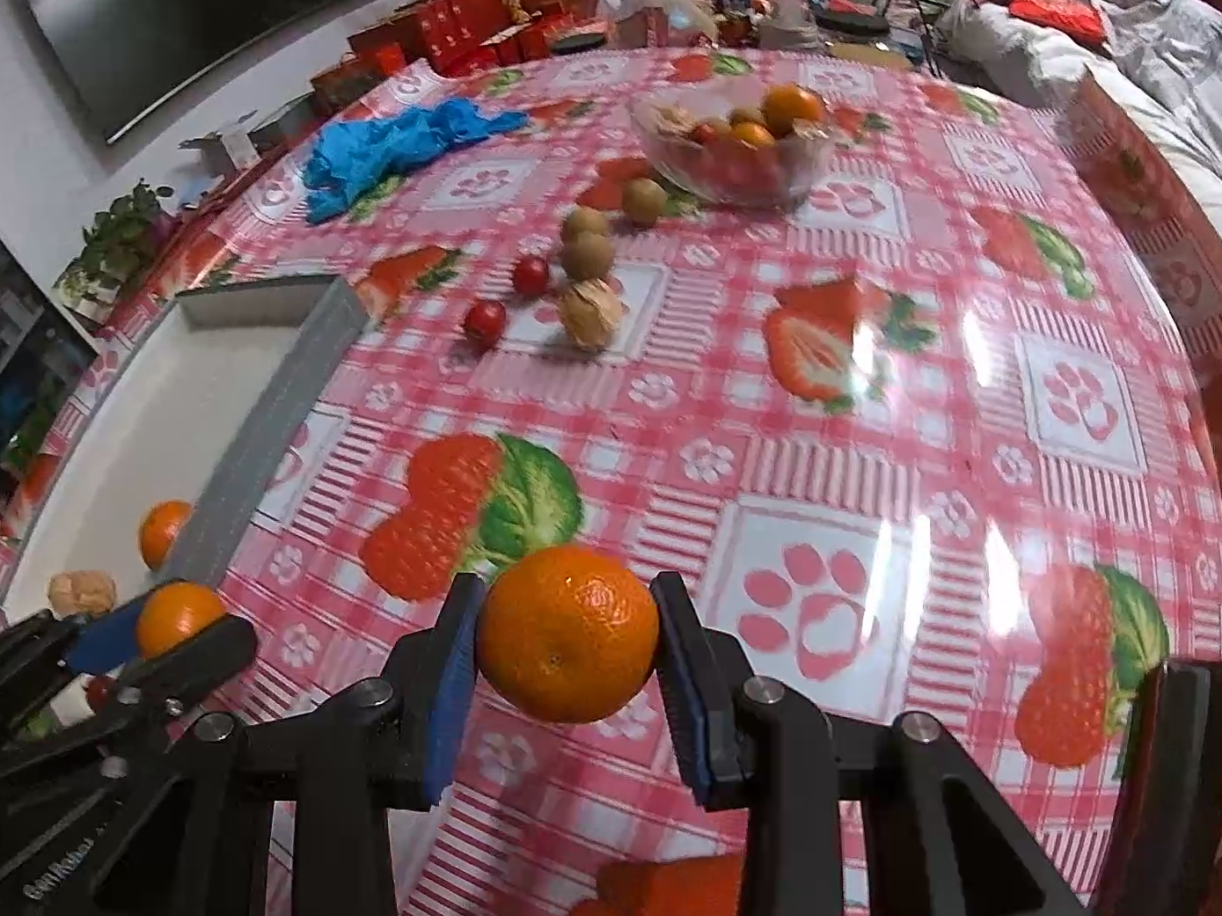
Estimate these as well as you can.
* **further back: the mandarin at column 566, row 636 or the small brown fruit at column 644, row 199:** the small brown fruit
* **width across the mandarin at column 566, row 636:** 3.5 centimetres
